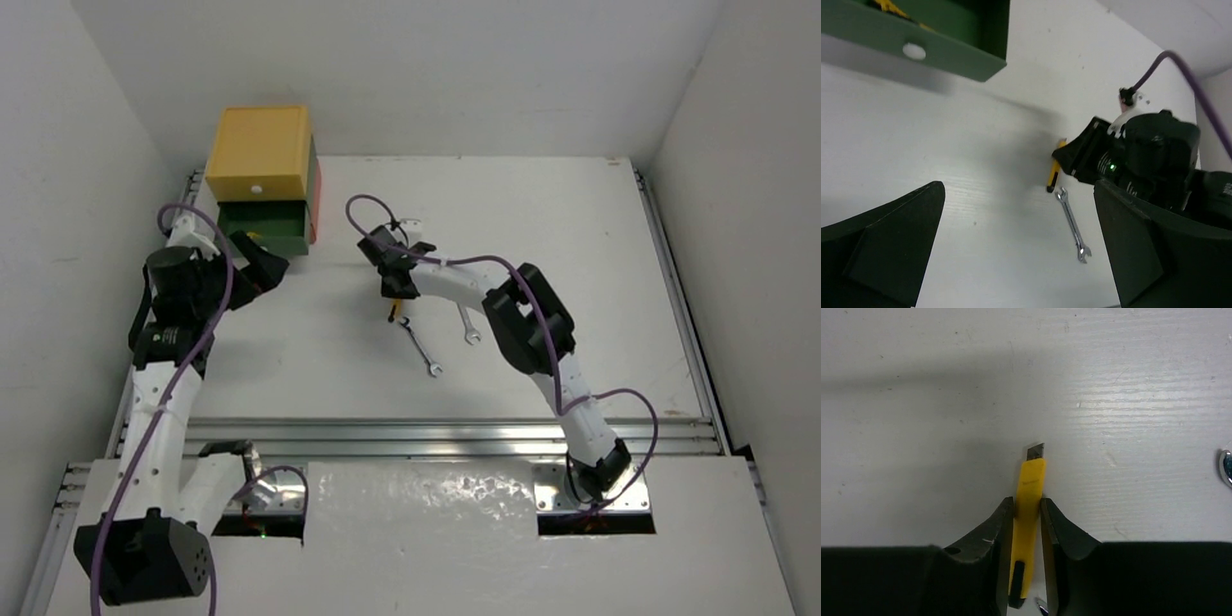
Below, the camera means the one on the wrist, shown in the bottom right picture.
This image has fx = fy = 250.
Depth-wise, along the approach, the yellow-black utility knife @ (1031,476) lies in front of the fingers by 1 centimeter.
